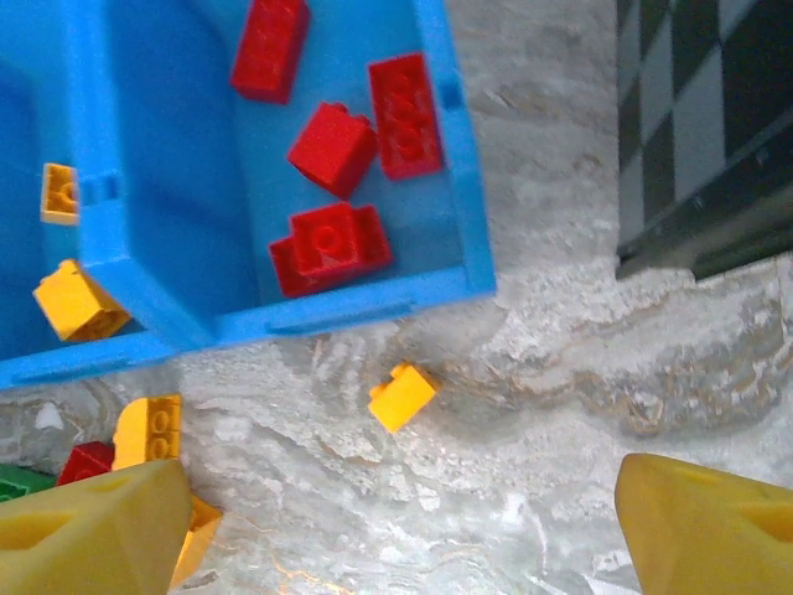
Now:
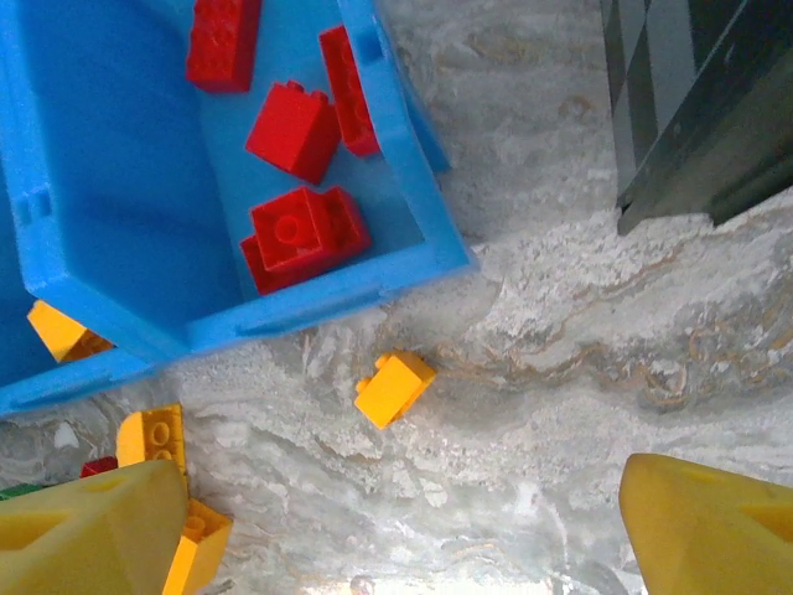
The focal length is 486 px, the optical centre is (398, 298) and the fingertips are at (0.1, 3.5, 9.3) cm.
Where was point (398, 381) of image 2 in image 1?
[413, 390]
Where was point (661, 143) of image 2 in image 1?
[679, 211]
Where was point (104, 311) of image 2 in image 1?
[151, 297]
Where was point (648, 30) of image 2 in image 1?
[675, 115]
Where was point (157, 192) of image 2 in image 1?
[199, 188]
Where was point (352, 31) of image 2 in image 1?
[437, 80]
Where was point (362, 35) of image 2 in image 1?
[446, 84]
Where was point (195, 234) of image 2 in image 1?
[226, 233]
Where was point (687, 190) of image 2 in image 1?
[685, 250]
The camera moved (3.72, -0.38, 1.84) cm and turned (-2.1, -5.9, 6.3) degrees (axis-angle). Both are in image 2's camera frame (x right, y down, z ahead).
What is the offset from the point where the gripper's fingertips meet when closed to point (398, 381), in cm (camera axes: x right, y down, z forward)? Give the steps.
Same point in image 1: (413, 390)
Lens distortion: small
Without the rotation = (413, 390) rotated by (2.1, 5.9, -6.3) degrees = (472, 368)
Disparity in x = 472 - 398 = 74 px
Pixels from centre = 472 - 398 = 74 px
Depth = (focal length * move right - pixels from centre * move ahead) / disparity = (486 * 3.72 - 74 * 1.84) / 74 = (1807.92 - 136.16) / 74 = 1671.76 / 74 = 22.6 cm
Right of the camera = (x - centre x) * depth / focal length = (398 - 398) * 22.6 / 486 = 0.0 cm
Down from the camera = (y - centre y) * depth / focal length = (381 - 298) * 22.6 / 486 = 3.9 cm
Offset = (right, down, depth) - fingertips = (0.0, 3.9, 22.6) - (0.1, 3.5, 9.3) = (-0.1, 0.4, 13.3) cm
Is that point where the fingertips would close? no
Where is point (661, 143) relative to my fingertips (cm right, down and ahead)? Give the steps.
Same point in image 1: (679, 211)
Lens distortion: small
Without the rotation = (679, 211) rotated by (2.1, 5.9, -6.3) degrees = (740, 150)
Disparity in x = 740 - 661 = 79 px
Pixels from centre = 740 - 398 = 342 px
Depth = (focal length * move right - pixels from centre * move ahead) / disparity = (486 * 3.72 - 342 * 1.84) / 79 = (1807.92 - 629.28) / 79 = 1178.64 / 79 = 14.9 cm
Right of the camera = (x - centre x) * depth / focal length = (661 - 398) * 14.9 / 486 = 8.1 cm
Down from the camera = (y - centre y) * depth / focal length = (143 - 298) * 14.9 / 486 = -4.8 cm
Offset = (right, down, depth) - fingertips = (8.1, -4.8, 14.9) - (0.1, 3.5, 9.3) = (8.0, -8.3, 5.6) cm
Is that point where the fingertips would close? no
